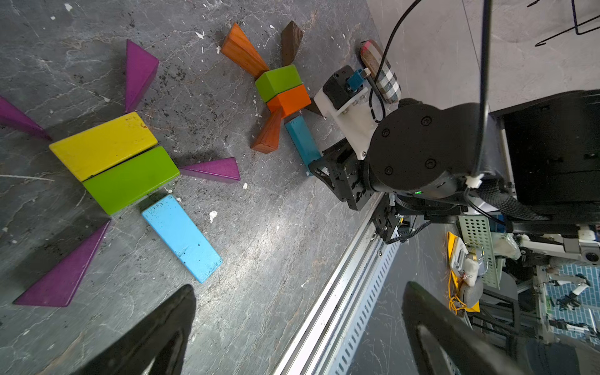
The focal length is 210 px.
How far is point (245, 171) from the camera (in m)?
0.270
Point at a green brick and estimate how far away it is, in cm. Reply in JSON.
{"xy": [138, 176], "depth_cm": 17.6}
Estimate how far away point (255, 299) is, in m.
0.257
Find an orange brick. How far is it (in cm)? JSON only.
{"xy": [292, 99], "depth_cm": 30.0}
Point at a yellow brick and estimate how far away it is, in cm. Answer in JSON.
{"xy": [103, 146], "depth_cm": 16.4}
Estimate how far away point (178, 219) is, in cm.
20.3
